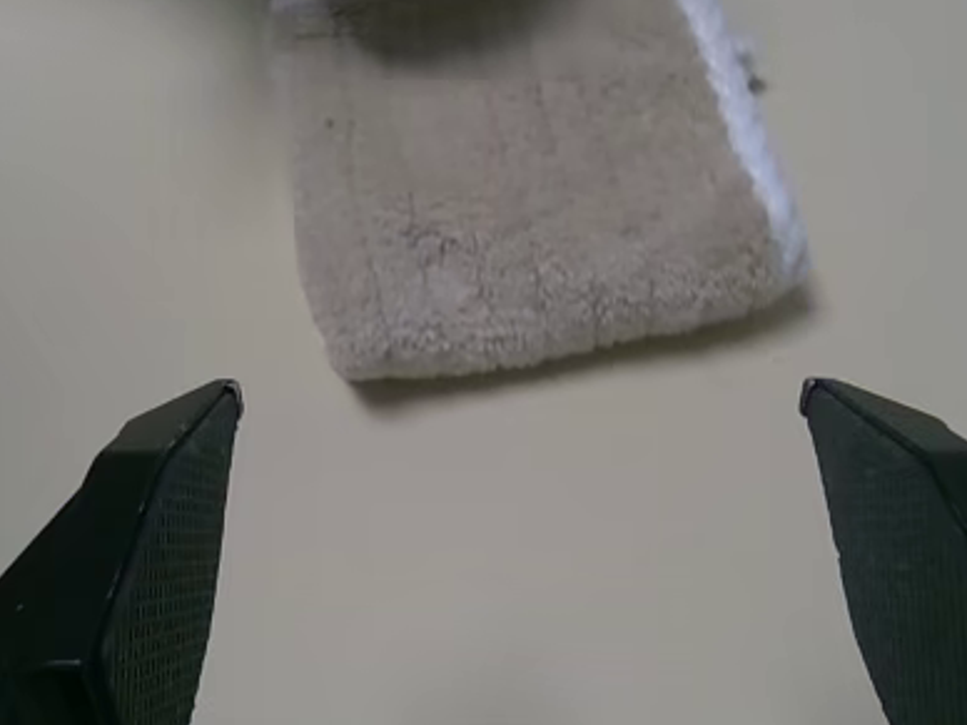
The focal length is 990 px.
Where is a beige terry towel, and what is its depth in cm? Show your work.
Pixel: (534, 165)
Edges: (295, 198), (750, 97)
Span in pixels = √((750 − 295)² + (198 − 97)²) = 466 px
True span ≈ 11.8 cm
Depth = focal length × true span / span in pixels = 990 × 11.8 / 466 = 25.1 cm
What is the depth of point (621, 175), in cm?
24.0
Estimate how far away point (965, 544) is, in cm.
8.7
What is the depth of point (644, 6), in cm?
26.4
